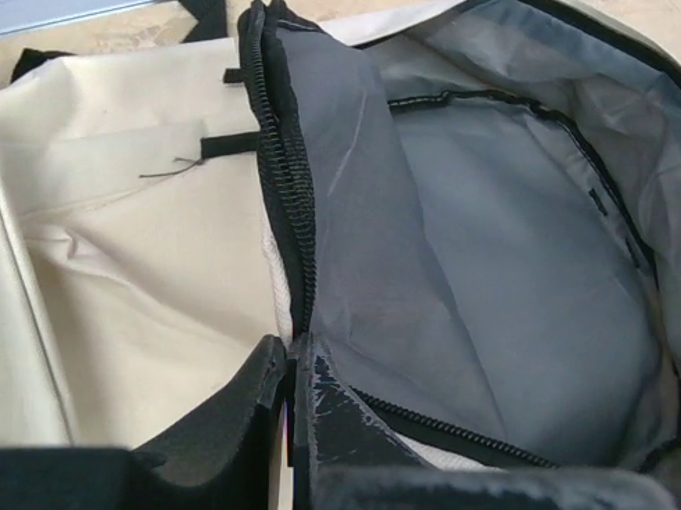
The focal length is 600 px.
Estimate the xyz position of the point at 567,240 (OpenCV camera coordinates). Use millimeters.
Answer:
(142, -9, 376)

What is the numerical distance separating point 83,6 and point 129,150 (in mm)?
118

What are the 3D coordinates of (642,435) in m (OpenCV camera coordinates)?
(0.172, 0.103, 0.342)

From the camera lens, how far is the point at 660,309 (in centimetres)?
36.0

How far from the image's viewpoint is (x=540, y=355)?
0.345 metres

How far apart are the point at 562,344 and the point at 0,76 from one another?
1.182 ft

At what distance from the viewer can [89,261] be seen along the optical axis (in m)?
0.305

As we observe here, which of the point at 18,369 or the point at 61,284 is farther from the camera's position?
the point at 61,284

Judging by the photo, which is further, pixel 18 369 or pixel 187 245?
pixel 187 245

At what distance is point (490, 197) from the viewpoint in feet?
1.228

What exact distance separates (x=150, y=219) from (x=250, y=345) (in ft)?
0.289

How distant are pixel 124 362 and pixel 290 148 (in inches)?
7.41

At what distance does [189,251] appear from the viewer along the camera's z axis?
32.4 cm

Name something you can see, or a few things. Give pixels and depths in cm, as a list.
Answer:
- student bag [106, 297]: 30.6 cm

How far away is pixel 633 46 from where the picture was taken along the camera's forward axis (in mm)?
310

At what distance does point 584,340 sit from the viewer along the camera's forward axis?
13.98 inches

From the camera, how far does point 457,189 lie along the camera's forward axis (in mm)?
371

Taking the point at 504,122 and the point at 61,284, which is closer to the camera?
the point at 61,284
